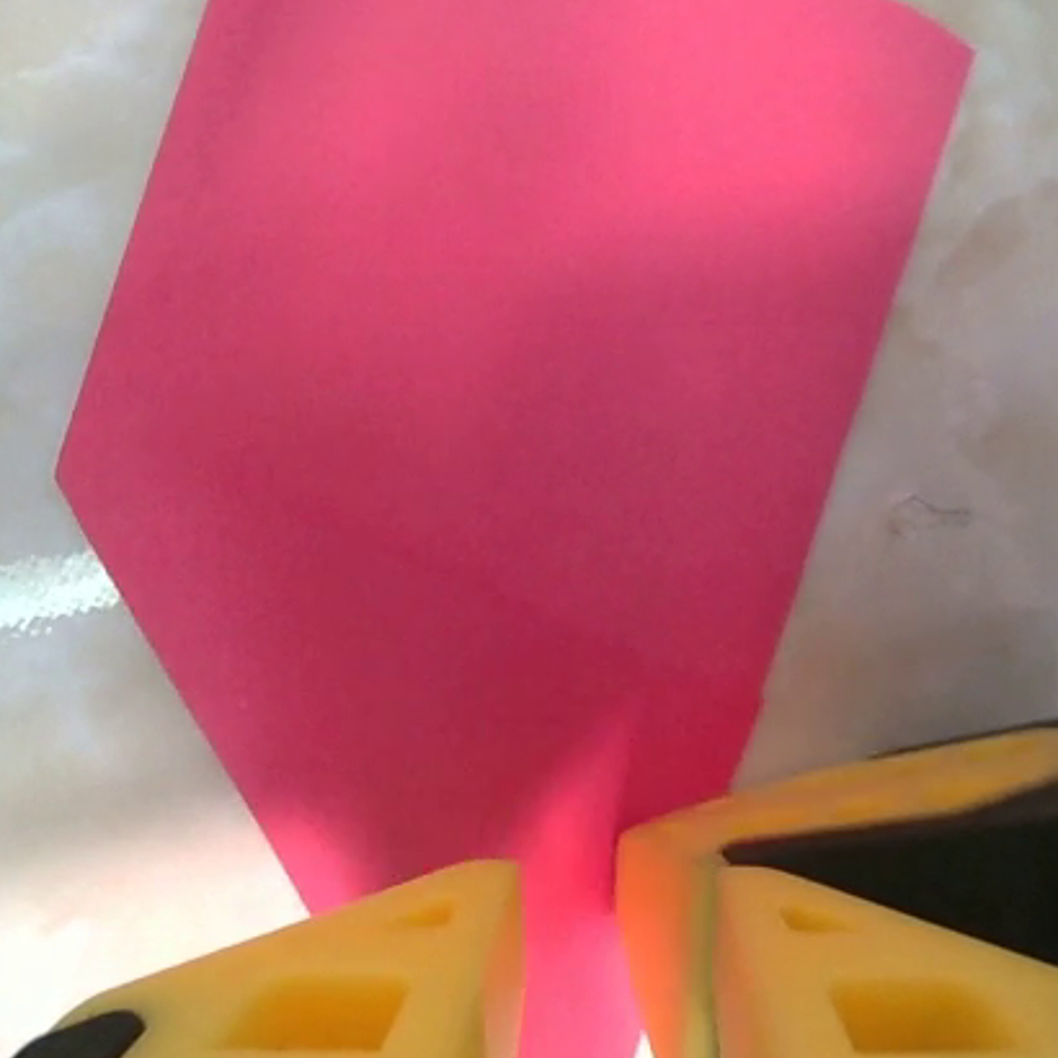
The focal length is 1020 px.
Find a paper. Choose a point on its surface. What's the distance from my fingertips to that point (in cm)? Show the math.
Where the fingertips would meet: at (621, 913), depth ≈ 9.4 cm
Paper: at (512, 264), depth ≈ 13.4 cm
Forward = object depth - fingertip depth = 13.4 - 9.4 = 4.0 cm
Right of the fingertips ≈ -1.4 cm
Down from the fingertips ≈ -7.1 cm
Total distance = √(forward² + right² + down²) = √(4.0² + (-1.4)² + (-7.1)²) = 8.3 cm
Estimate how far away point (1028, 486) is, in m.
0.155
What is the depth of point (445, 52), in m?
0.130
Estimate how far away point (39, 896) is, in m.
0.126
